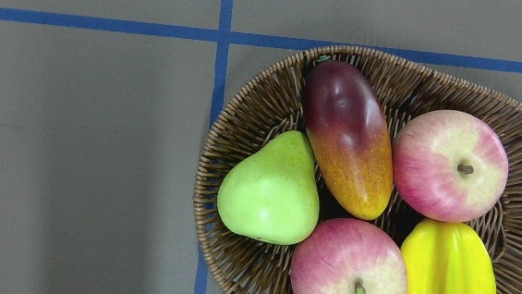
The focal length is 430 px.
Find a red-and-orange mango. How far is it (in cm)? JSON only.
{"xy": [349, 138], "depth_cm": 29.9}
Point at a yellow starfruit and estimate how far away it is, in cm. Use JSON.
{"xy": [448, 277], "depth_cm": 31.2}
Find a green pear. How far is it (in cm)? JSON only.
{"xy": [271, 193], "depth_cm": 29.8}
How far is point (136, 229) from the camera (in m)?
0.36
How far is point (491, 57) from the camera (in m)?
0.39
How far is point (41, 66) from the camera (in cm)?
35.2
